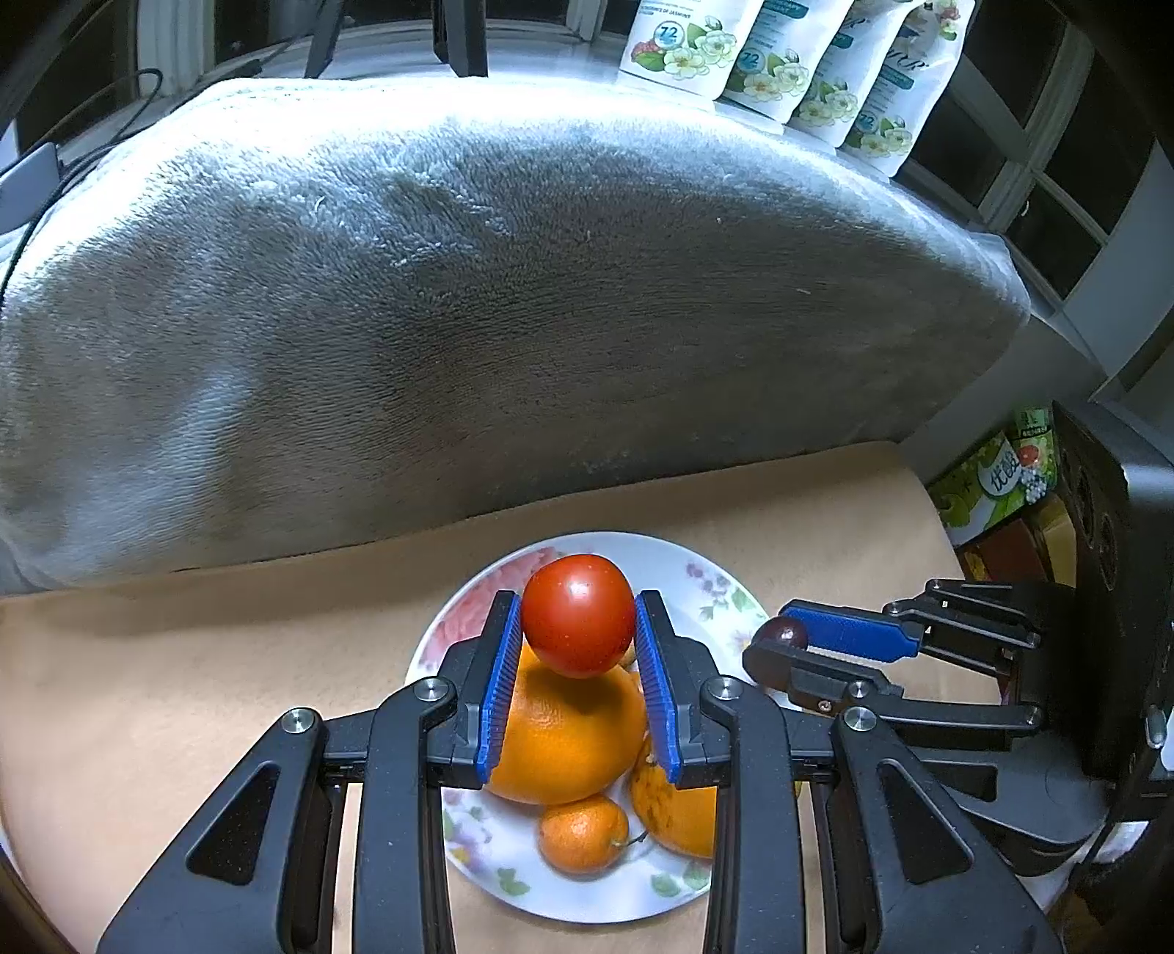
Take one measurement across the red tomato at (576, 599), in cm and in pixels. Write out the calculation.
Actual size ≈ 3.3 cm
Opposite edges: (574, 554), (580, 678)
Size in pixels = √((580 − 574)² + (678 − 554)²) = 124 px
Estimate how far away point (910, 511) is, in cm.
29.2
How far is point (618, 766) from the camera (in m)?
0.14
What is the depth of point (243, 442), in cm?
10.8
